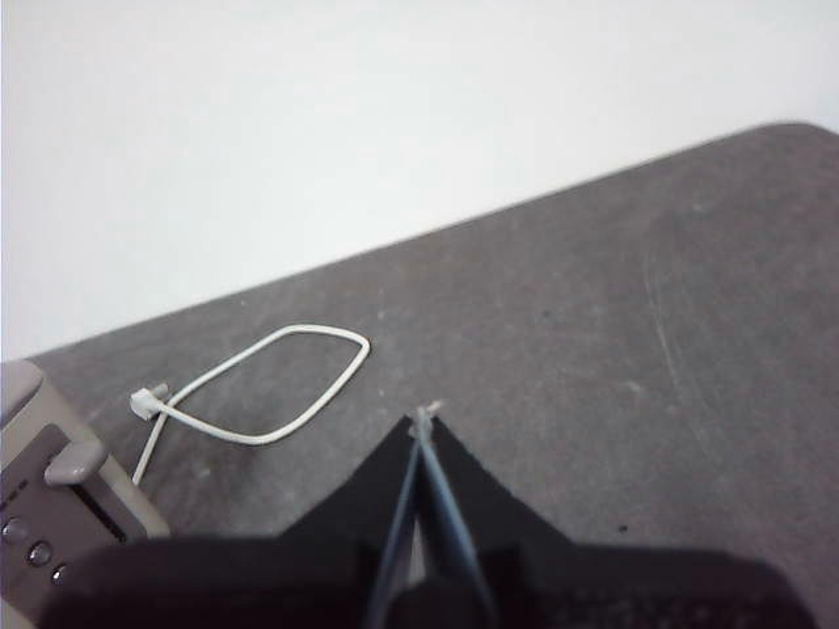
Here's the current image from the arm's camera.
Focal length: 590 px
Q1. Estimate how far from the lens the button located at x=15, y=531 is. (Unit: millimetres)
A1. 316mm.

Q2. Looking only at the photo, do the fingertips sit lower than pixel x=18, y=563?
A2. No.

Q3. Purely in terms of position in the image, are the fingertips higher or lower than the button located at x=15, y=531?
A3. Higher.

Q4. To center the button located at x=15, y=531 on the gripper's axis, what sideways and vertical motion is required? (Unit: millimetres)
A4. Left: 222mm, down: 152mm.

